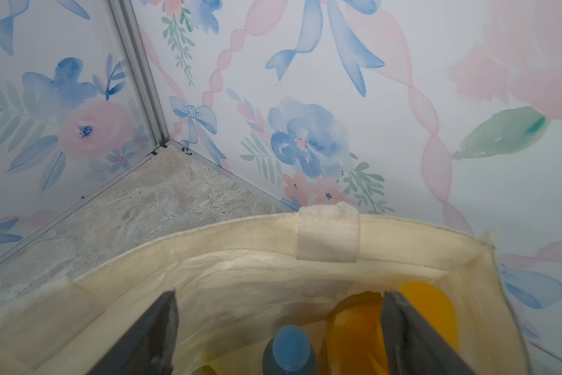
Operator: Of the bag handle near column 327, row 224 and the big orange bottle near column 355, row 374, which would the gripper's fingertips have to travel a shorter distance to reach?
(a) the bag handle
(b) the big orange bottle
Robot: a
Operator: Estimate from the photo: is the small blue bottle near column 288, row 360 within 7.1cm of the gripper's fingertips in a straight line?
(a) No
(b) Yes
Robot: a
